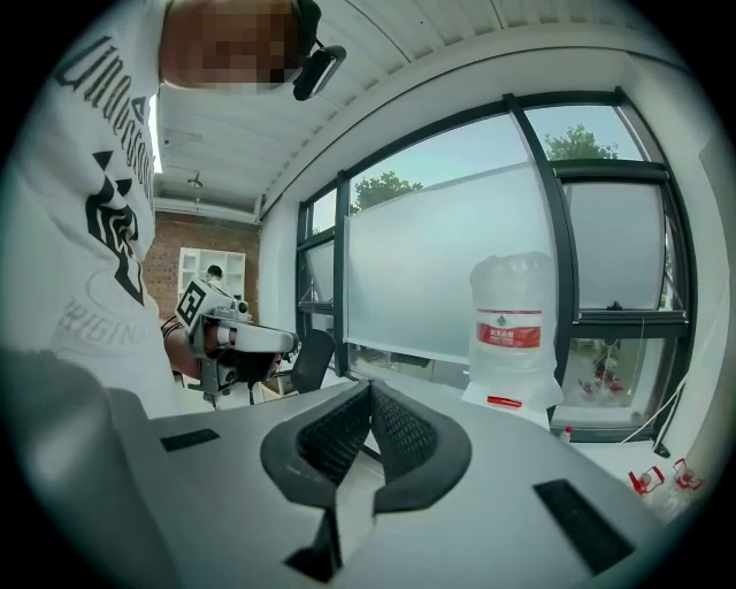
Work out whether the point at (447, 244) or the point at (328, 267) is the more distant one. The point at (328, 267)
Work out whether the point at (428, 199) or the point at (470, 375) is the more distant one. The point at (428, 199)
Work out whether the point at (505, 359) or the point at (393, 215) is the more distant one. The point at (393, 215)
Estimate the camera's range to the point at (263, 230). 268.9 centimetres
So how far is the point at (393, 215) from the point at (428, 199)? 31.5 centimetres
